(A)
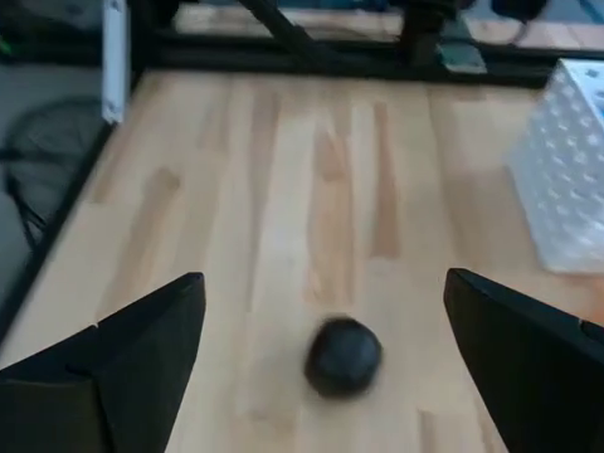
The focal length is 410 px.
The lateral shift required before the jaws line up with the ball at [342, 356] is 0.020 metres to the right.
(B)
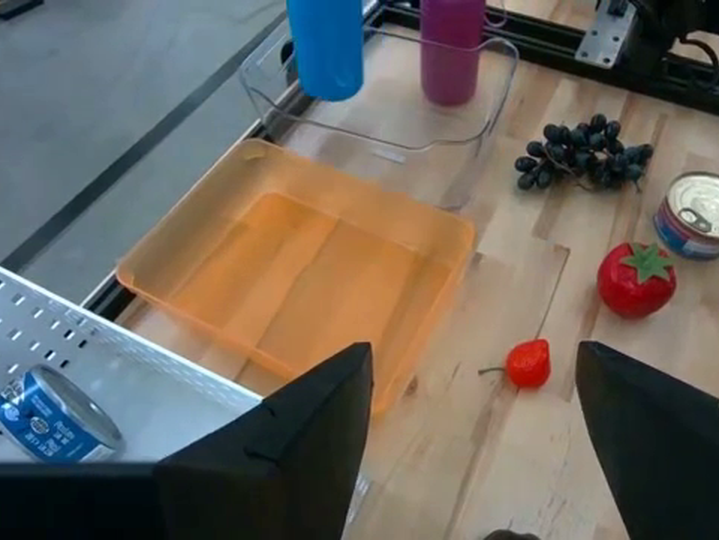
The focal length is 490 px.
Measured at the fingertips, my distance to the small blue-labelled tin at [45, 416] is 0.340 metres.
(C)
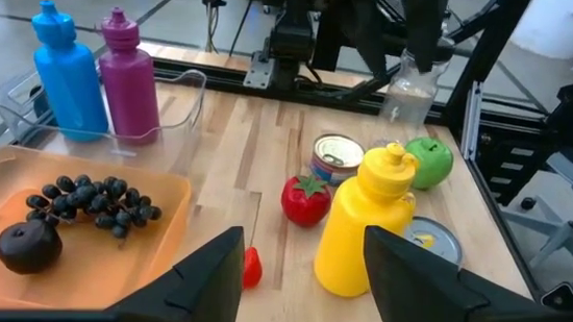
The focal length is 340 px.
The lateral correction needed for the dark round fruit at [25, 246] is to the left.
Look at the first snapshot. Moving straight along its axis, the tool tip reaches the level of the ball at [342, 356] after 0.128 metres.
